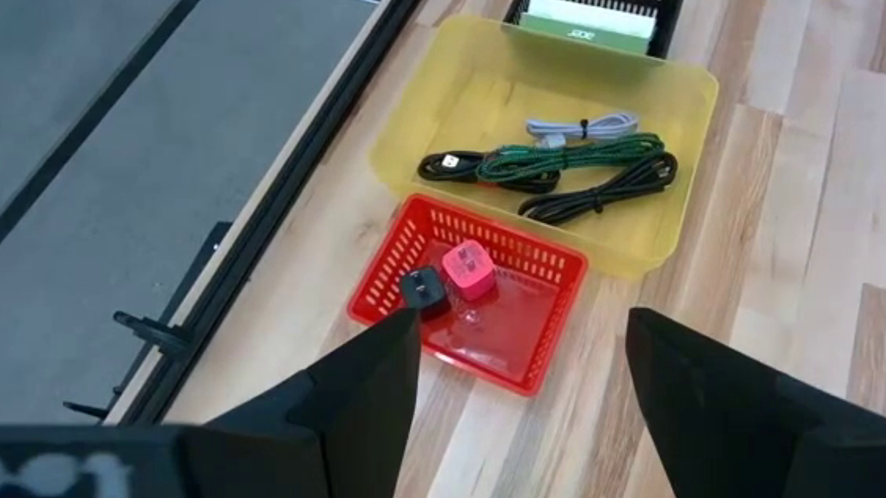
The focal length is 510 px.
[request] Give your best guess for how wide the red block seen at [472, 272] is. [m] Roughly is fine.
[reply] 0.03 m
[request] nearer the camera? the yellow bin or the dark block seen at [423, 289]
[reply] the dark block
[request] Judging from the image, how far is the yellow bin seen at [396, 132] from the red basket seen at [387, 270], in m? Roughly is fine.
[reply] 0.13 m
[request] Estimate depth: the red basket. [m] Roughly is fine.
[reply] 0.41 m
